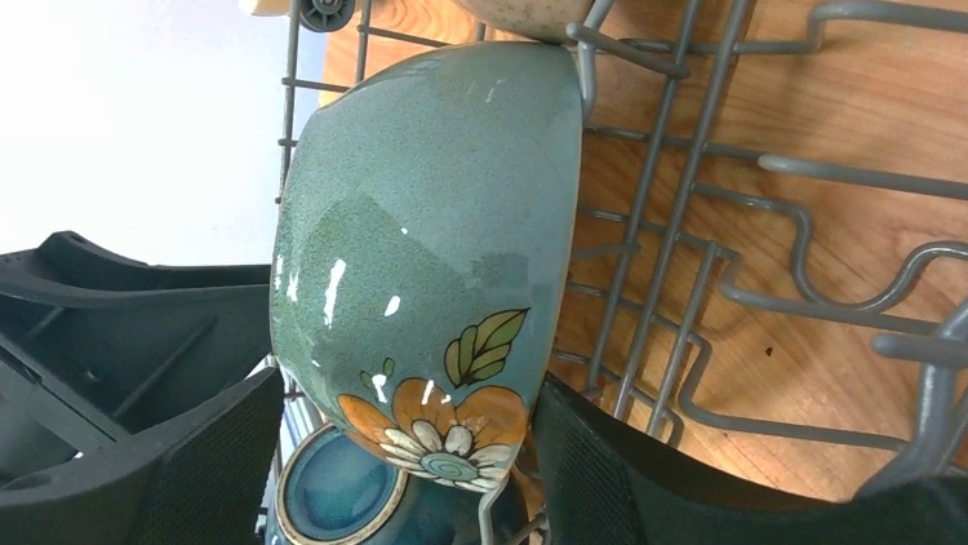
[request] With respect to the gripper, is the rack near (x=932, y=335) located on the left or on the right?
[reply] right
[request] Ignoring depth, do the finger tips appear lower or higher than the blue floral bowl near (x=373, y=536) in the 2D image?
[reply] higher
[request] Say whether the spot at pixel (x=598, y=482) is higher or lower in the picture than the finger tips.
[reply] lower
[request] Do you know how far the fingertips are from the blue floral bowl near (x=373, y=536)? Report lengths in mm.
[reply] 87 mm
